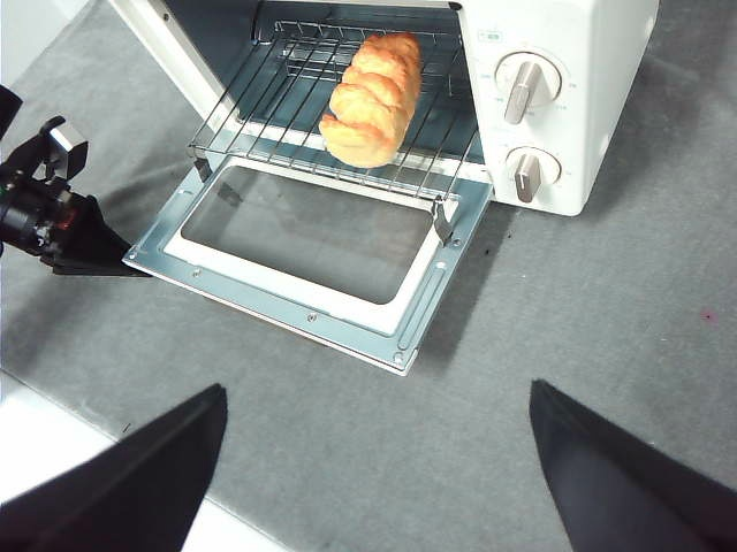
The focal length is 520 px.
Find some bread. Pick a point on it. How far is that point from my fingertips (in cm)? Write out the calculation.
Where the fingertips would meet: at (382, 398), depth ~ 12.3 cm
Bread: at (374, 100), depth ~ 36.0 cm
Forward = object depth - fingertip depth = 36.0 - 12.3 = 23.7 cm
Right of the fingertips ~ -0.3 cm
Down from the fingertips ~ -15.0 cm
Straight-line distance = sqrt(forward**2 + right**2 + down**2) = sqrt(23.7**2 + (-0.3)**2 + (-15.0)**2) = 28.0 cm
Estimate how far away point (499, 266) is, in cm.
41.0
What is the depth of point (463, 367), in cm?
38.0
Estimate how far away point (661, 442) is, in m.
0.32
